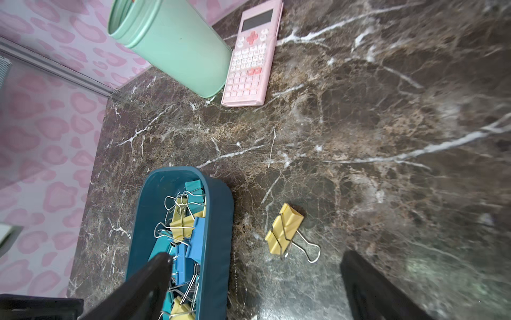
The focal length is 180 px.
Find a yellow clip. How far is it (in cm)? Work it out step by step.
Location: (288, 214)
Opposite edges: (270, 251), (294, 210)
Size in the image = √((294 - 270)² + (251 - 210)²) = 48 px
Physical size ≈ 5.2 cm
Depth = focal length · physical size / size in the image = 180 · 5.2 / 48 = 19.5 cm
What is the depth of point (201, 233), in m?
0.251
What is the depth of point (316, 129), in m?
0.223
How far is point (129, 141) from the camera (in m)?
0.502
